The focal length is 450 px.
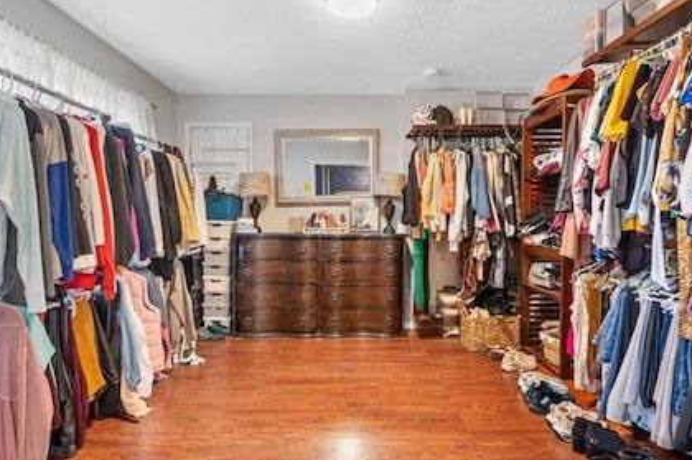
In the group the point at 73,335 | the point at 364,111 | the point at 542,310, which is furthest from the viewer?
the point at 364,111

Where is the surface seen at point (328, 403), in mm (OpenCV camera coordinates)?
(-95, 973, 2505)

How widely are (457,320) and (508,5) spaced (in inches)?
97.9

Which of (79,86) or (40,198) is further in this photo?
(79,86)

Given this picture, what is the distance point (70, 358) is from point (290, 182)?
2655 mm

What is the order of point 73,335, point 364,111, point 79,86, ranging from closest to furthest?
point 73,335, point 79,86, point 364,111

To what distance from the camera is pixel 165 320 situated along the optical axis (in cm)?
299

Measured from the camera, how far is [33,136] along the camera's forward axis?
1743 millimetres

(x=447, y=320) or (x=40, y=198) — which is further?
(x=447, y=320)

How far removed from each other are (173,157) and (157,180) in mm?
329

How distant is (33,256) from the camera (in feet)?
5.31

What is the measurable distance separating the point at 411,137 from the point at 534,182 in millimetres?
1195

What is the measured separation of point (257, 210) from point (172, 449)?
2595 millimetres

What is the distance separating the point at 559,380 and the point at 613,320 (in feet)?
2.80

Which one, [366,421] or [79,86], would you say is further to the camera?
[79,86]

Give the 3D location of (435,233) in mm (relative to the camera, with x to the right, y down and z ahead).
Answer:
(764, 30, 3754)

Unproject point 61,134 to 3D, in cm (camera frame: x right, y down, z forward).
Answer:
(-116, -39, 186)

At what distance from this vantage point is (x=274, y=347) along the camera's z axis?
11.8 feet

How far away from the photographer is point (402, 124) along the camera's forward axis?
14.0 ft

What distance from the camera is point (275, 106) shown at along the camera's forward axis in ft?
14.3

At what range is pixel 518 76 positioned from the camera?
381 cm

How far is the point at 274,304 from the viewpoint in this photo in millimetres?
3898

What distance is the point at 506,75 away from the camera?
376 cm
